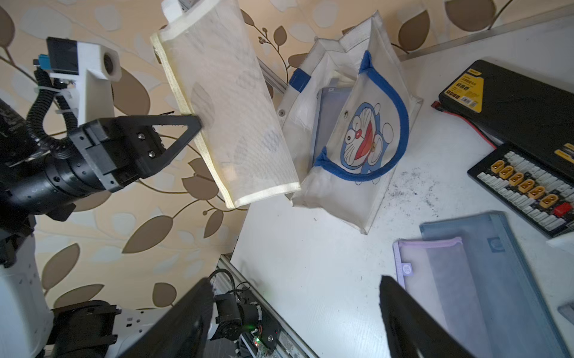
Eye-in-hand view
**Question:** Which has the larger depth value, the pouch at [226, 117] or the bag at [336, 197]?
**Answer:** The bag sits farther back.

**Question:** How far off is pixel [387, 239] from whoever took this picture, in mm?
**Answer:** I'd say 417 millimeters.

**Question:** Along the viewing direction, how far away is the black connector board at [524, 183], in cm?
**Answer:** It's roughly 29.1 centimeters from the lens.

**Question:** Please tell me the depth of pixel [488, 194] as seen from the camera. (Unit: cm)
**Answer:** The depth is 33.0 centimeters.

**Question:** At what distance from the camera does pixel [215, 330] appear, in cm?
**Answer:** Roughly 47.9 centimeters from the viewpoint.

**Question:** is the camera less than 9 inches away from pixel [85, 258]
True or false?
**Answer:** false

